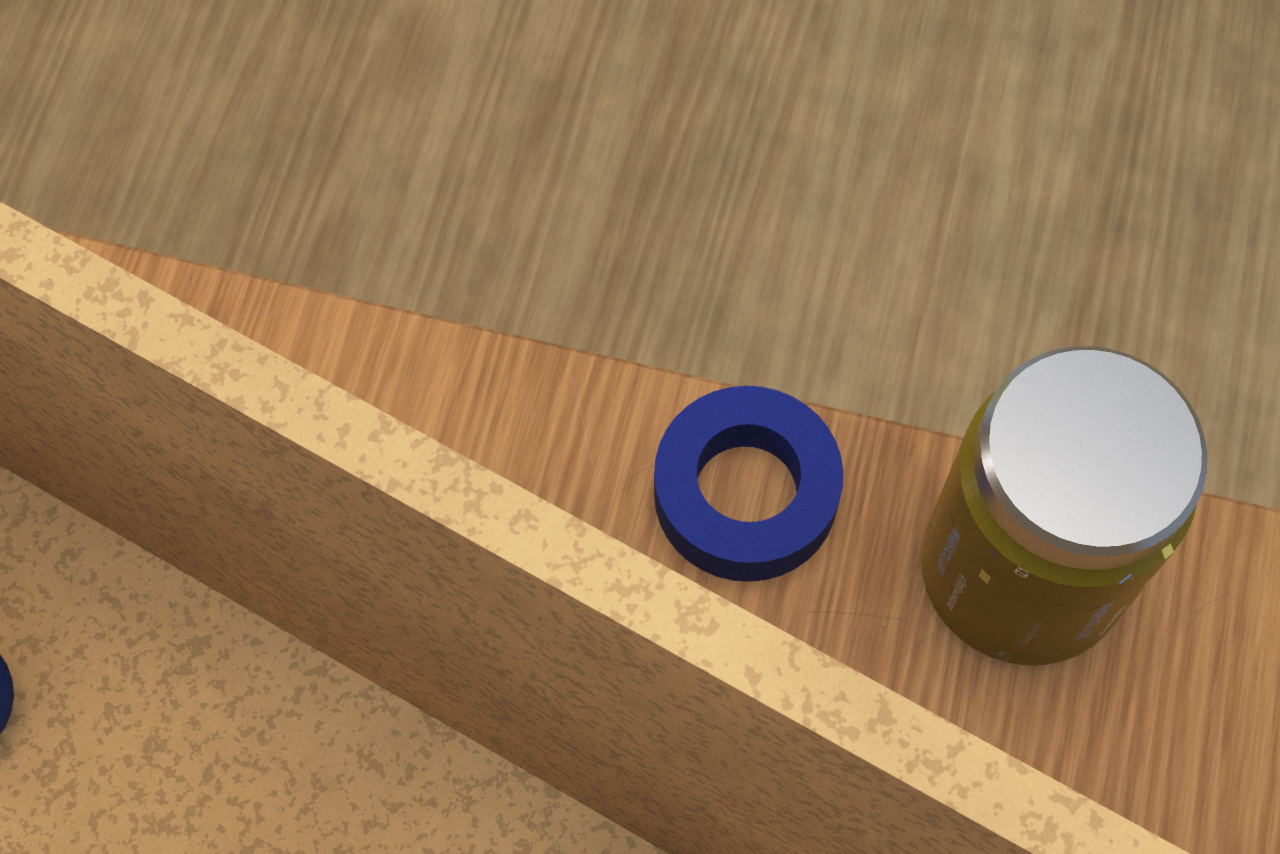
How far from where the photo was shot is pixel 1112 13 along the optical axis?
1509 mm

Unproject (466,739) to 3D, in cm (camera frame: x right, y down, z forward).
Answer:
(-5.2, 9.3, 56.7)

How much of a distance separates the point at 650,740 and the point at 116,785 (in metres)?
0.208

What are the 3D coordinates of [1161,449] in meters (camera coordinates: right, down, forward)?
(0.135, 0.006, 0.492)

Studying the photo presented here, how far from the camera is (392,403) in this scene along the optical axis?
0.611 metres

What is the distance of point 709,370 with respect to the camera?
1393 mm

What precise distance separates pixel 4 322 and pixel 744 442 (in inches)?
10.02

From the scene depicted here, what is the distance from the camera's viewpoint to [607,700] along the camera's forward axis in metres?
0.419

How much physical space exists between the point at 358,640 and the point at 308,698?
5.7 centimetres

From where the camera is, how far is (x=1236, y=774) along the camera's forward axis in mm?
565

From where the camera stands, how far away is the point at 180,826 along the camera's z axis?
0.558m

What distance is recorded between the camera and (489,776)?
0.563 meters

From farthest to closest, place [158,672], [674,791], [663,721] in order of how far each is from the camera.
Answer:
1. [158,672]
2. [674,791]
3. [663,721]

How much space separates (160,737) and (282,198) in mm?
930

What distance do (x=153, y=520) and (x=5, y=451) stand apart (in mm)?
67

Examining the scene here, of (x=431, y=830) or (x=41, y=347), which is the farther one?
(x=431, y=830)

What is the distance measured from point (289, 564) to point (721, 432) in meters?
0.159

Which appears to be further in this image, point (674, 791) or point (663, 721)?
point (674, 791)

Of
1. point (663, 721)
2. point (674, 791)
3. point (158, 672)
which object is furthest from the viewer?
point (158, 672)

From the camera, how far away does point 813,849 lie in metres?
0.438

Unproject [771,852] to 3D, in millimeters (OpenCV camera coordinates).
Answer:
(32, 105, 468)

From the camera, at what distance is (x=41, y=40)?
1.503 m

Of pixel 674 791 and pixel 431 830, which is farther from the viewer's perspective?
pixel 431 830
